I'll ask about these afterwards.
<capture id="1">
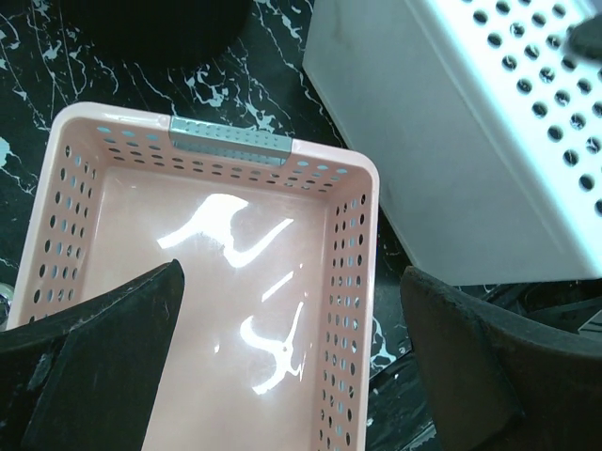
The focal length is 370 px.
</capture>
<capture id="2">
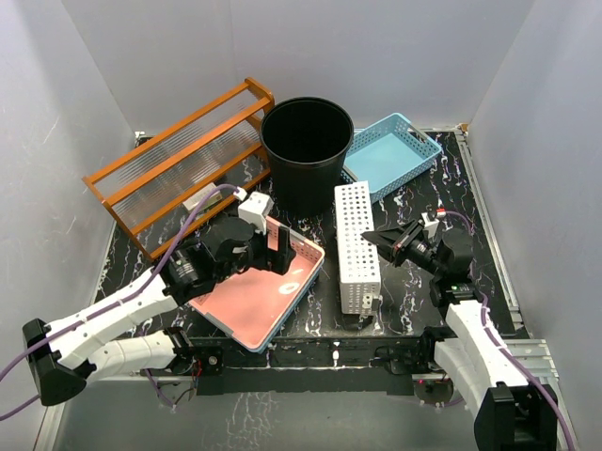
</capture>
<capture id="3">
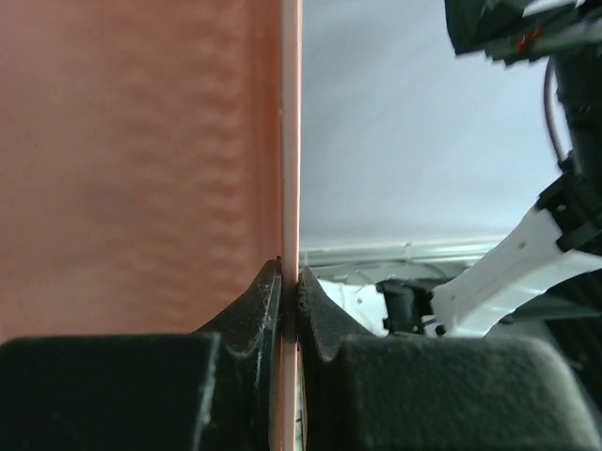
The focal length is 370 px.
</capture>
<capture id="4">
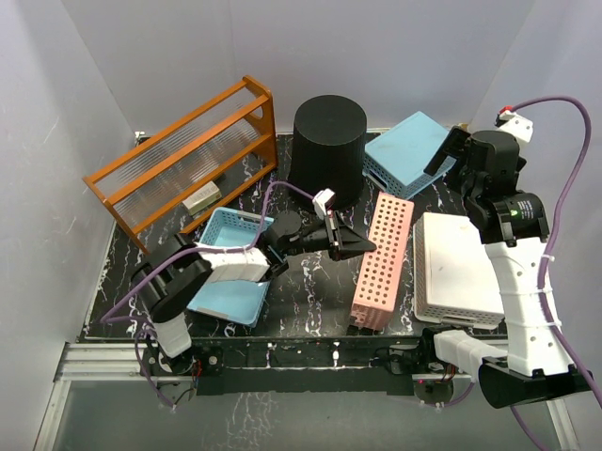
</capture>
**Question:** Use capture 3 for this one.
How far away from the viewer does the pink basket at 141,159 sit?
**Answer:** 8.2 inches

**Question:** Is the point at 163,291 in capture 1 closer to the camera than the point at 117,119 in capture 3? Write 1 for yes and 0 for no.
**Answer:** 1

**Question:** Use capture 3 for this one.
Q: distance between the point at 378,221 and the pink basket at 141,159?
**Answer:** 21.5 inches

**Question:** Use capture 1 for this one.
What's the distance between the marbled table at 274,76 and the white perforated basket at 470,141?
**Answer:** 9.2 inches

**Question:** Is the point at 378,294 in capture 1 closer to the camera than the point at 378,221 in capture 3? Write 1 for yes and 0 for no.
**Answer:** 1

